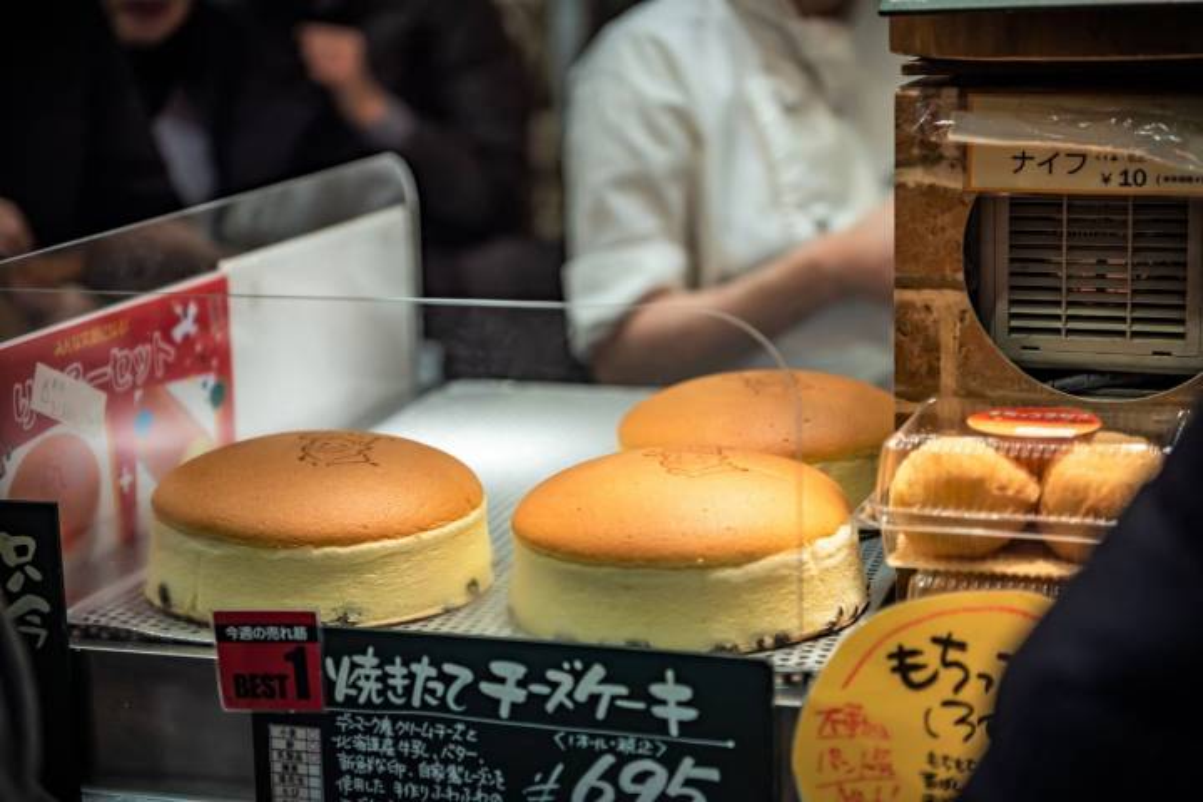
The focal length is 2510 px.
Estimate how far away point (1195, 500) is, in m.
1.035
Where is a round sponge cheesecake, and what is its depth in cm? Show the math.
Pixel: (687, 552)
Opposite edges: (513, 555), (857, 552)
Apparent span = sqrt((857 - 513)^2 + (555 - 552)^2) = 344 px
Physical span: about 18.8 cm
Depth = focal length * physical span / apparent span = 2510 * 18.8 / 344 = 137.2 cm
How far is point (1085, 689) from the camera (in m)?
1.050
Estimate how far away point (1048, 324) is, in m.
1.361
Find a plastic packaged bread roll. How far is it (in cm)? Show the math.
Pixel: (961, 492)
Opposite edges: (889, 495), (1040, 490)
Apparent span = sqrt((1040 - 889)^2 + (495 - 490)^2) = 151 px
Physical span: about 7.7 cm
Depth = focal length * physical span / apparent span = 2510 * 7.7 / 151 = 128.0 cm
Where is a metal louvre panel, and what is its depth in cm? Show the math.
Pixel: (1098, 268)
Opposite edges: (1006, 263), (1188, 273)
Apparent span = sqrt((1188 - 1006)^2 + (273 - 263)^2) = 182 px
Physical span: about 9.8 cm
Depth = focal length * physical span / apparent span = 2510 * 9.8 / 182 = 135.2 cm
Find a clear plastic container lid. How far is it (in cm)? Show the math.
Pixel: (1013, 482)
Opposite edges: (859, 515), (1177, 438)
Apparent span = sqrt((1177 - 859)^2 + (515 - 438)^2) = 327 px
Physical span: about 16.6 cm
Depth = focal length * physical span / apparent span = 2510 * 16.6 / 327 = 127.4 cm
